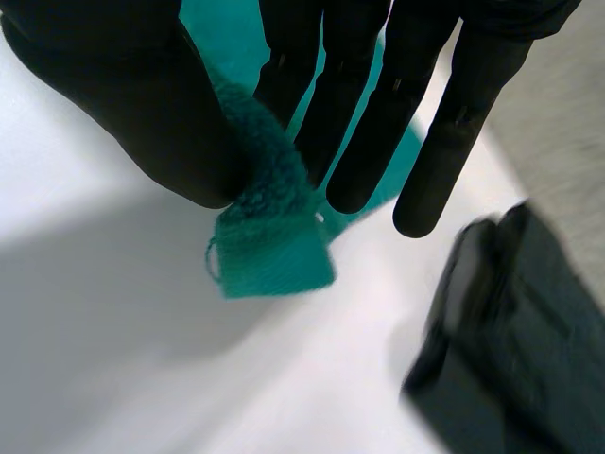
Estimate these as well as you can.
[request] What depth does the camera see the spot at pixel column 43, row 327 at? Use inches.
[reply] 5.8 inches
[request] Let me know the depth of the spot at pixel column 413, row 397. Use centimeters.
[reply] 24.7 centimeters
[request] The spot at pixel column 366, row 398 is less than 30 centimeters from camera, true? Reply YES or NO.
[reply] YES
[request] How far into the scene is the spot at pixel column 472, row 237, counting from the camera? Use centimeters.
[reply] 36.1 centimeters
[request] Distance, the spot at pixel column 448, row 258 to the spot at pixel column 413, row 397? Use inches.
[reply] 5.6 inches
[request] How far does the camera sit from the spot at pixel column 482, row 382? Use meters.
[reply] 0.263 meters
